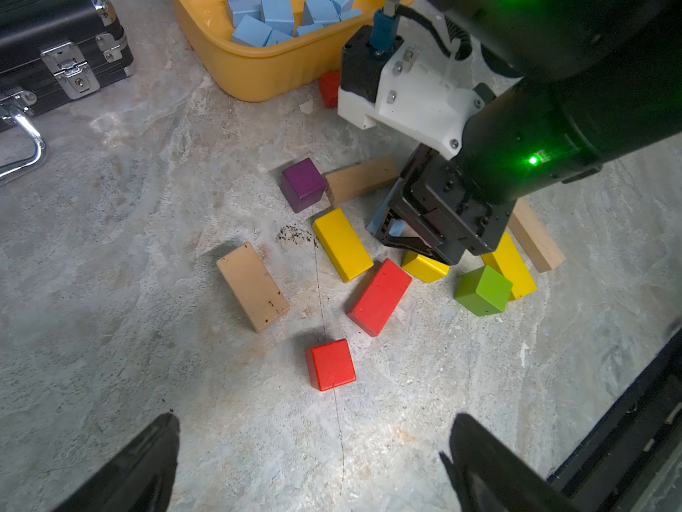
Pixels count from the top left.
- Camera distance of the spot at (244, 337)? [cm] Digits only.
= 22.5
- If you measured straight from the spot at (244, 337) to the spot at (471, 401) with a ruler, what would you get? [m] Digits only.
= 0.205
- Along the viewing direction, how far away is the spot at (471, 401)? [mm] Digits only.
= 263
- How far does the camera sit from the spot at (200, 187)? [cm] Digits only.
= 25.0
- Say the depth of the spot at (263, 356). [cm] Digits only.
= 22.5
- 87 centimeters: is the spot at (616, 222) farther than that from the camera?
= No.
